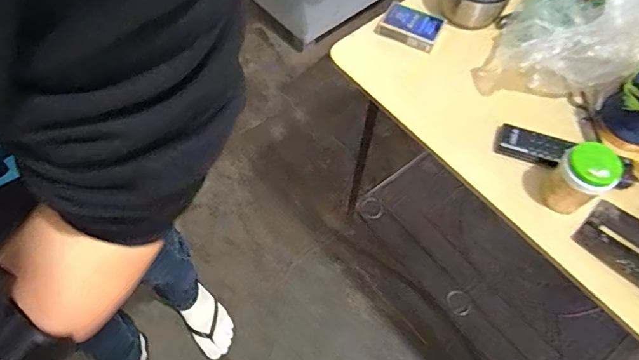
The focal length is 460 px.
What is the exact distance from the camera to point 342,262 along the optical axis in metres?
1.206

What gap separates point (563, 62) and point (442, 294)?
650mm

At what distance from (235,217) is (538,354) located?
0.794 m

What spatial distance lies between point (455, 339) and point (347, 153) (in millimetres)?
566

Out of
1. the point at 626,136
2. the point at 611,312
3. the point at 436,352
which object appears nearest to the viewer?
the point at 611,312

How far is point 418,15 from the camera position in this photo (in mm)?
709

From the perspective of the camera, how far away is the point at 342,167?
4.362 feet

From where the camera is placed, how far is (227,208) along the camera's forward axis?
1261mm

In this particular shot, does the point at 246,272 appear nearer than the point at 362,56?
No

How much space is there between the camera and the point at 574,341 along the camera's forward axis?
1.043 m

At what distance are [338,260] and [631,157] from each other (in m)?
0.726

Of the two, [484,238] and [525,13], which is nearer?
[525,13]

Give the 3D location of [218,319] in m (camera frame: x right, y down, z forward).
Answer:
(-0.245, 0.336, 1.100)

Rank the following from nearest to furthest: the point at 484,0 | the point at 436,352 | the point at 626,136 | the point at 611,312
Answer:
the point at 611,312 → the point at 626,136 → the point at 484,0 → the point at 436,352

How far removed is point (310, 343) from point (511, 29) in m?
0.804

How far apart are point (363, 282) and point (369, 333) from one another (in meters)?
0.126

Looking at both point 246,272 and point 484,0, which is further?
point 246,272

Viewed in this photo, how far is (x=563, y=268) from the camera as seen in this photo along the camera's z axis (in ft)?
1.822

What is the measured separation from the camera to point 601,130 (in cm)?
62.9

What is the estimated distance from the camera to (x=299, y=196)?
1.291m

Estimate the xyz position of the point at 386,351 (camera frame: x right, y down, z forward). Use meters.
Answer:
(0.157, 0.407, 1.104)

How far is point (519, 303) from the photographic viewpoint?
43.70 inches

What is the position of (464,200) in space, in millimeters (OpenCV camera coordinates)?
(370, 53, 1212)
